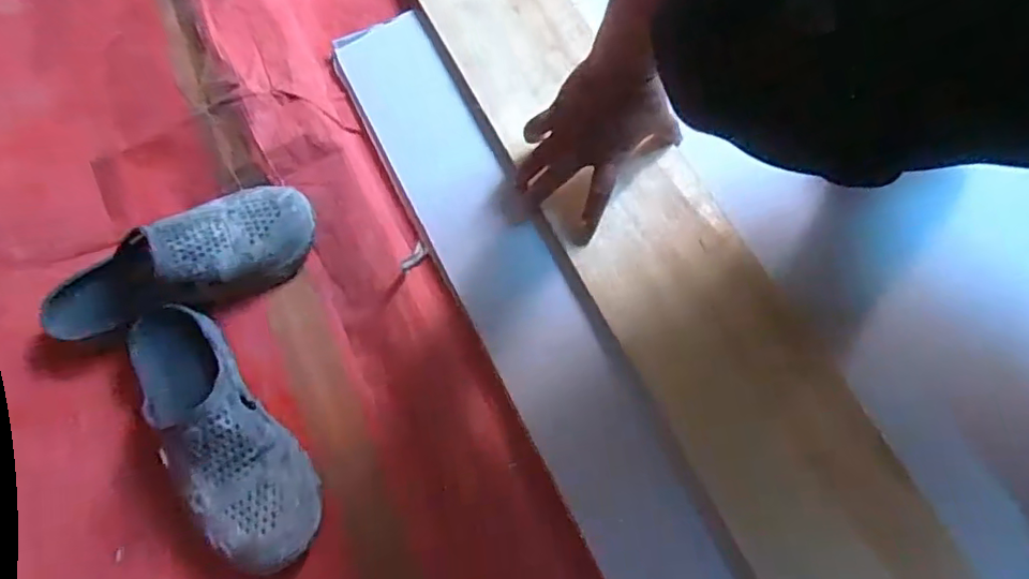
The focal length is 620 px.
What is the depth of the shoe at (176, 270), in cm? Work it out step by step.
Edge pixels: (44, 300), (316, 227)
True span across the line of sight: about 26.7 cm
Span in the image = sqrt((316 - 44)^2 + (300 - 227)^2) = 282 px
Distance = focal length * true span / span in the image = 620 * 26.7 / 282 = 58.7 cm
